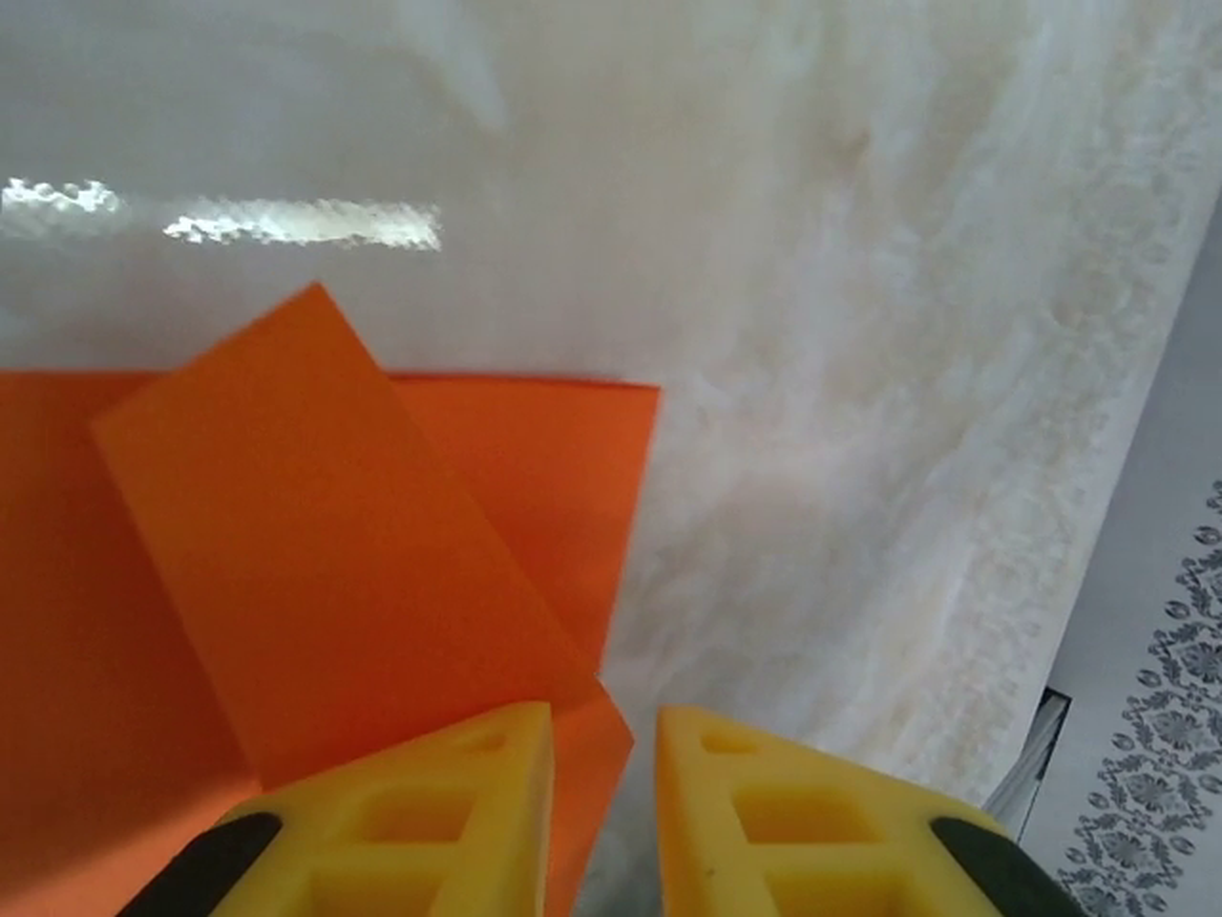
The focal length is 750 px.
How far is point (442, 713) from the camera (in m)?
0.082
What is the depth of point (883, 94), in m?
0.140
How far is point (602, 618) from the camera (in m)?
0.129
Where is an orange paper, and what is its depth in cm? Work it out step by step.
Pixel: (312, 572)
Endpoints: (205, 356), (431, 729)
Size in pixels = √((431 - 205)² + (729 - 356)²) = 436 px
Physical size ≈ 4.4 cm
Distance = focal length · physical size / size in pixels = 750 · 4.4 / 436 = 7.6 cm
